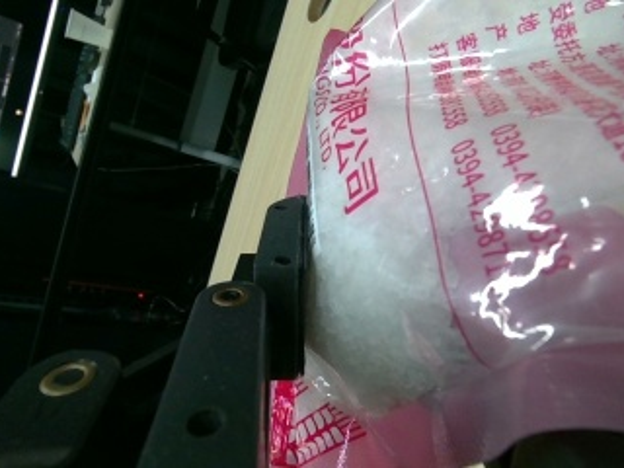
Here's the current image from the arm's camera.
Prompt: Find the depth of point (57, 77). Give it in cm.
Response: I'd estimate 151.0 cm.

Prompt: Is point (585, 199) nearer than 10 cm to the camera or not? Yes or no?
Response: Yes.

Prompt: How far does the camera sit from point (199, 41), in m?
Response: It's roughly 1.843 m from the lens.

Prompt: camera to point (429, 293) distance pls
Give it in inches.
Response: I'd say 2.7 in.

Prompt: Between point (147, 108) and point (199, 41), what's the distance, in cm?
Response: roughly 40.1 cm

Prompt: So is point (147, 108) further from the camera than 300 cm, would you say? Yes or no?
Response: No.

